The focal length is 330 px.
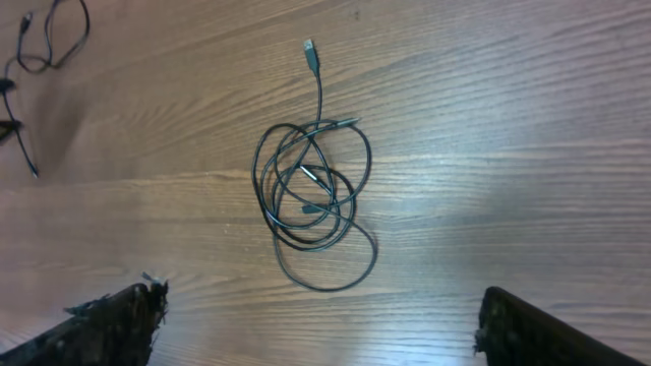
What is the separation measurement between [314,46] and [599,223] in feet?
1.253

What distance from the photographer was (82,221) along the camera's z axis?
2.129ft

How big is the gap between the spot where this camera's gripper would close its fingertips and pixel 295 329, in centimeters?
40.9

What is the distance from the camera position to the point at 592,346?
0.061m

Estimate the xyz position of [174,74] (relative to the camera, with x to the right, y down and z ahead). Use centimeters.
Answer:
(-24.7, -17.8, 54.7)

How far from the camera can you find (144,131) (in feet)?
1.891

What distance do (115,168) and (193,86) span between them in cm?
23.2

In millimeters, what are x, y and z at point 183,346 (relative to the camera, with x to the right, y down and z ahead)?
(-232, 276, 548)

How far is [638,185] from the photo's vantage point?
0.312m

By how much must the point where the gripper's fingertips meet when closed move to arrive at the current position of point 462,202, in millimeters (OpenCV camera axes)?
(159, -10, 280)

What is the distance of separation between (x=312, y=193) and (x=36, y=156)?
67.1cm

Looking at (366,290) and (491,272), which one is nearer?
(491,272)

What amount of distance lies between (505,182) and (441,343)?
0.656 ft

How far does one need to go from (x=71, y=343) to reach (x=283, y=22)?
474 millimetres

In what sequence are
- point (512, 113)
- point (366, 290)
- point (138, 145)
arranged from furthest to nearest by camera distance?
point (138, 145)
point (366, 290)
point (512, 113)

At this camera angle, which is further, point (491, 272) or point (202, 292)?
point (202, 292)

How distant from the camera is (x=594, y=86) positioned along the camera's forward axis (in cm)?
32.4

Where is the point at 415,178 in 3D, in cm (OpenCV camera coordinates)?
(11.1, -0.3, 39.4)

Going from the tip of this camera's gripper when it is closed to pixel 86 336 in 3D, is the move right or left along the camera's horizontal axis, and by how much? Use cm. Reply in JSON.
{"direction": "left", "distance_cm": 4.7}

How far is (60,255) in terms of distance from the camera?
2.236 ft

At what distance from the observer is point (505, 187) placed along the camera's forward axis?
0.357 m

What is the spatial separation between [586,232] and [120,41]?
2.480ft

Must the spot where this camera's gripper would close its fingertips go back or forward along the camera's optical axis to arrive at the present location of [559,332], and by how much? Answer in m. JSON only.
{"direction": "back", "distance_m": 0.029}

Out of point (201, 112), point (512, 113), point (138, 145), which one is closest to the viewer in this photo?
point (512, 113)

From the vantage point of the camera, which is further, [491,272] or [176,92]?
[176,92]

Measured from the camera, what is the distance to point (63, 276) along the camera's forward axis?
2.223ft

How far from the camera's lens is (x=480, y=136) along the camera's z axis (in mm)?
365
